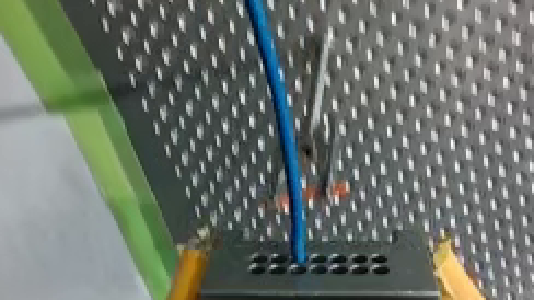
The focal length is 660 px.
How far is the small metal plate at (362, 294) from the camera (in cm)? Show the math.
True span ≈ 4.1 cm
Edges: (202, 285), (436, 285)
Span in pixels = 436 - 202 = 234 px
Depth = focal length × true span / span in pixels = 660 × 4.1 / 234 = 11.6 cm
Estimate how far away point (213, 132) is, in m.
0.468
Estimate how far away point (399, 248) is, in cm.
12.6
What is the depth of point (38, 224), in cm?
54.3
